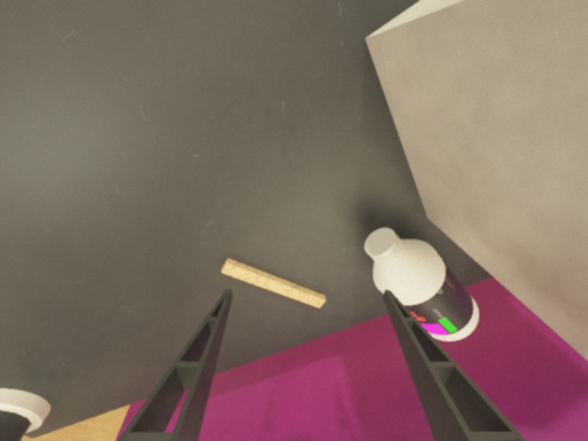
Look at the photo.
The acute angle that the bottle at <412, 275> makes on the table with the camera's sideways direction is 47 degrees.
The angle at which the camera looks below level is 59 degrees.
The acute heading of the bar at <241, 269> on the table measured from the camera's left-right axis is 32 degrees.
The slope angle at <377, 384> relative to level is 90 degrees.
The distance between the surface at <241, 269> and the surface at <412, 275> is 6 in.
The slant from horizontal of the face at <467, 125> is 90 degrees.
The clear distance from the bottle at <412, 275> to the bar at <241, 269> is 3 in.
